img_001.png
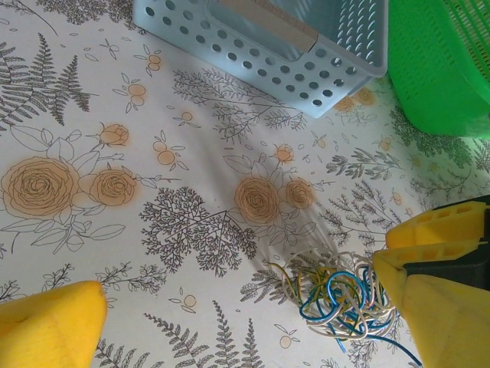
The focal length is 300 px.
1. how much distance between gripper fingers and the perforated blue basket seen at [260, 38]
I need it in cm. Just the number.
20.9
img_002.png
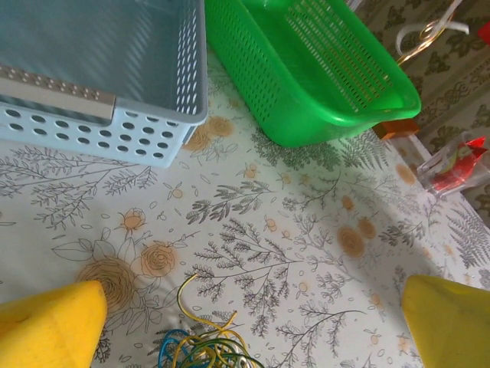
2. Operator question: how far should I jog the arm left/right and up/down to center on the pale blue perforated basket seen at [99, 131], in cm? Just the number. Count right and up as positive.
[-11.5, 1.0]
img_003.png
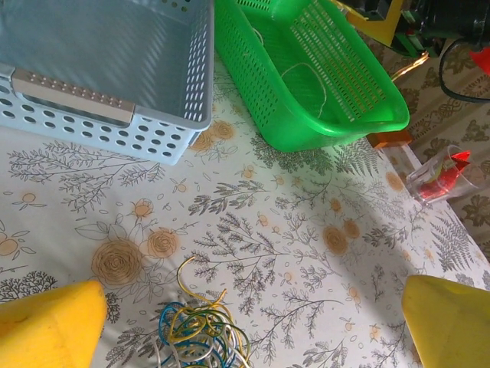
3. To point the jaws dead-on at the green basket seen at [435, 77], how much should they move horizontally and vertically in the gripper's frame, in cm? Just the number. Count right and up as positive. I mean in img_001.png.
[19.5, 3.7]
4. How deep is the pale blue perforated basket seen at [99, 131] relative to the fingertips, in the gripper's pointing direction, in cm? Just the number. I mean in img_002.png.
15.1
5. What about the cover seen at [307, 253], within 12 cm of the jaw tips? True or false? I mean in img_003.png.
false
